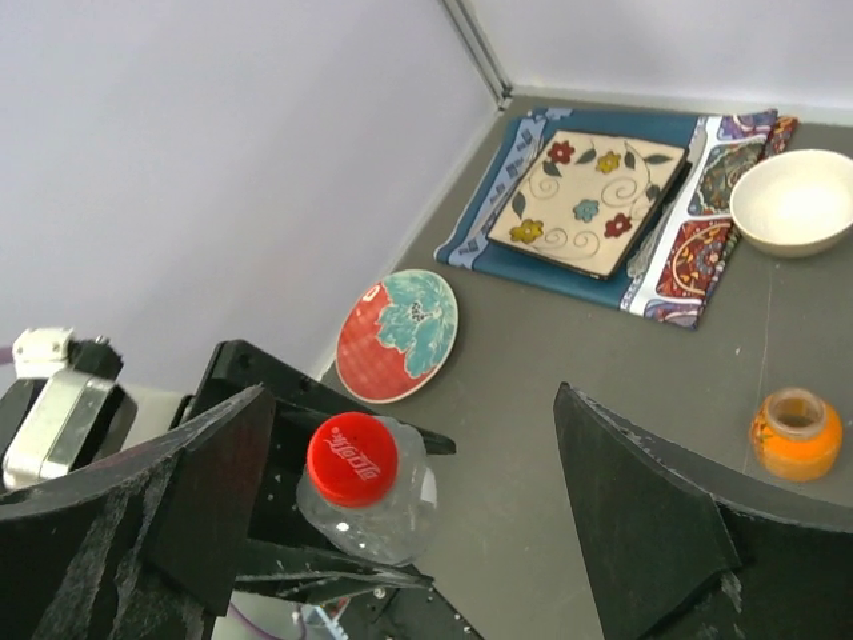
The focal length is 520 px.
In physical terms, which is narrower: the red cap at 351,450 or the short orange bottle?
=> the red cap
Identify the direction, left or right, in which the short orange bottle must move to be horizontally centred in the picture.
=> left
Which side of the image would the short orange bottle move toward on its way to the red cap at 351,450, the left or the right?
=> left
To end up at the short orange bottle, does the red cap at 351,450 have to move farther from the camera or closer to it?
=> farther
